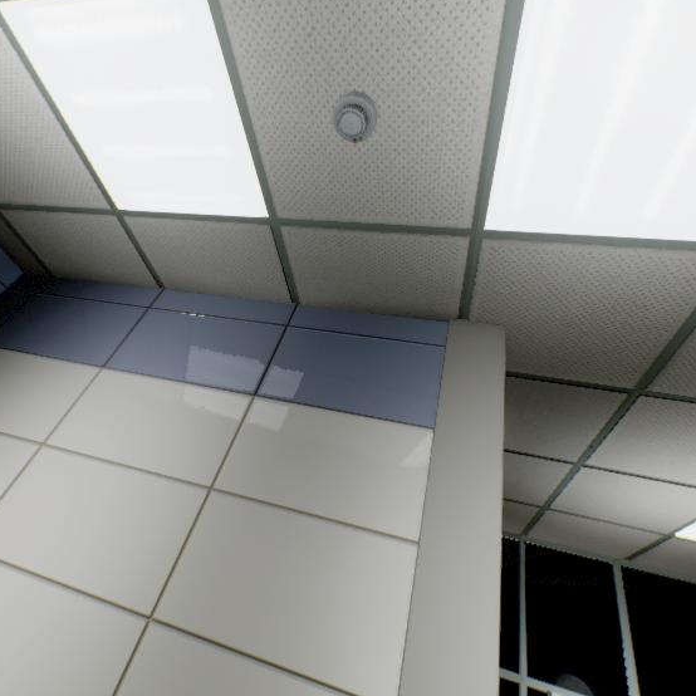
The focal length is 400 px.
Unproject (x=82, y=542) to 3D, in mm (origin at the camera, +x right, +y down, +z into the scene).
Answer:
(-1149, 834, 1729)

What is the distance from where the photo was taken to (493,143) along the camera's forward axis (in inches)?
59.7

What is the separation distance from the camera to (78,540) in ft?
5.69

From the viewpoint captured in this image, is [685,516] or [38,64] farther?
[685,516]

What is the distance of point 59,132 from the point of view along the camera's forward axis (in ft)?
6.37

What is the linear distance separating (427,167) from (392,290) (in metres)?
0.73

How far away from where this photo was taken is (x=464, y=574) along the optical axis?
4.95 feet

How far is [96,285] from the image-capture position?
2858mm

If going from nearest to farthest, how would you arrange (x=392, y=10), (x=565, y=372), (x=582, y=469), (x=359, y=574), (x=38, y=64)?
(x=392, y=10), (x=359, y=574), (x=38, y=64), (x=565, y=372), (x=582, y=469)

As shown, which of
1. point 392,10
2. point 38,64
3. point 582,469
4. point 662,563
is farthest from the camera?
point 662,563

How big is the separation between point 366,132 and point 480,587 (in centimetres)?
173

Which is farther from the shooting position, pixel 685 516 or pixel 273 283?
pixel 685 516

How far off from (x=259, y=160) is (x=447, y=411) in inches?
57.5

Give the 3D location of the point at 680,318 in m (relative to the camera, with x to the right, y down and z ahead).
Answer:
(1.53, -0.14, 1.90)

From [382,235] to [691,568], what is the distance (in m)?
4.68

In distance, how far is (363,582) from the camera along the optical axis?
5.06 feet

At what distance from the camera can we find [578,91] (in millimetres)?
1315

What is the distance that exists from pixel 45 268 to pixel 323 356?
235 cm

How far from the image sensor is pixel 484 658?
53.4 inches

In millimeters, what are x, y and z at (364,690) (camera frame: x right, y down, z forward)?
(53, 1111, 1352)

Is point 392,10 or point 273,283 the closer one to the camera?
point 392,10

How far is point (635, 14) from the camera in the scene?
1143 millimetres

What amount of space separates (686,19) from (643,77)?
150 mm
